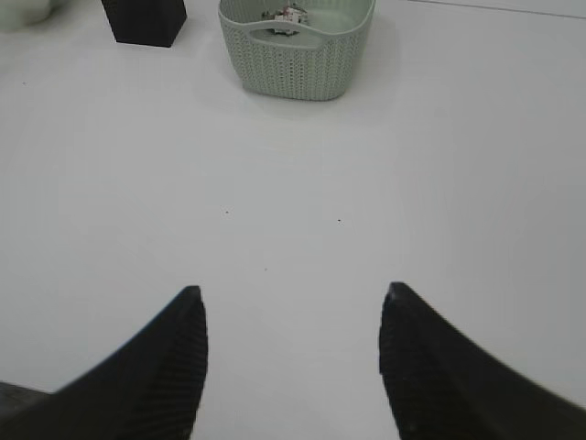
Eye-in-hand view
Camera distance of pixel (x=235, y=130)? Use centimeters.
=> 47.1
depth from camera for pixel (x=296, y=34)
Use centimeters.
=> 56.8
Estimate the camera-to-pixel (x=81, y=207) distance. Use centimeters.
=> 41.2
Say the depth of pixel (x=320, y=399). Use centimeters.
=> 31.4
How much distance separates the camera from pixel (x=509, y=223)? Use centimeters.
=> 39.9
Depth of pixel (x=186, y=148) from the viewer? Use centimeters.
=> 45.6
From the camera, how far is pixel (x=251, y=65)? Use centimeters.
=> 45.6
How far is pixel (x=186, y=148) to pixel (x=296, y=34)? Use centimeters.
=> 22.3
